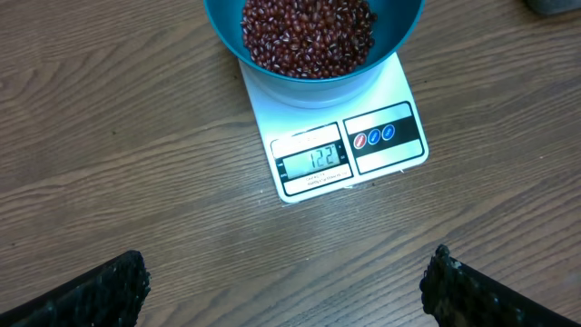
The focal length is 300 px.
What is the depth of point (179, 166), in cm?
30.1
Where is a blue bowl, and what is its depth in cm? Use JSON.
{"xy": [398, 13], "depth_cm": 24.4}
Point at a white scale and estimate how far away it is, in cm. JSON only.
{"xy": [338, 144], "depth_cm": 28.3}
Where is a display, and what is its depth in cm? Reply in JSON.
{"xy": [318, 159], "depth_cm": 28.3}
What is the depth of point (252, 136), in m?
0.304
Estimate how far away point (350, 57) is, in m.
0.259
